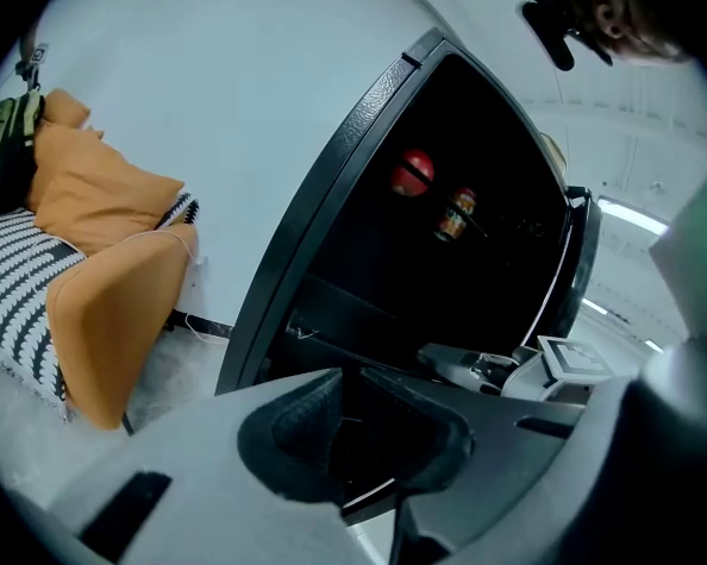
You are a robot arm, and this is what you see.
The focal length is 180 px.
**Question:** Give me the range from the camera to point (311, 227).
**Answer:** Approx. 12.1 centimetres.

**Question:** What's the camera depth reading for point (299, 256)?
**Answer:** Approx. 12.4 centimetres.

**Question:** How far is point (274, 250) from point (381, 136)?
**Answer:** Approx. 11.8 centimetres.

**Question:** Are the camera and point (381, 136) separated by more than 7 centimetres?
**Answer:** Yes.

**Question:** Work out which of point (280, 207) and point (319, 293) is closer to the camera.
**Answer:** Point (319, 293).

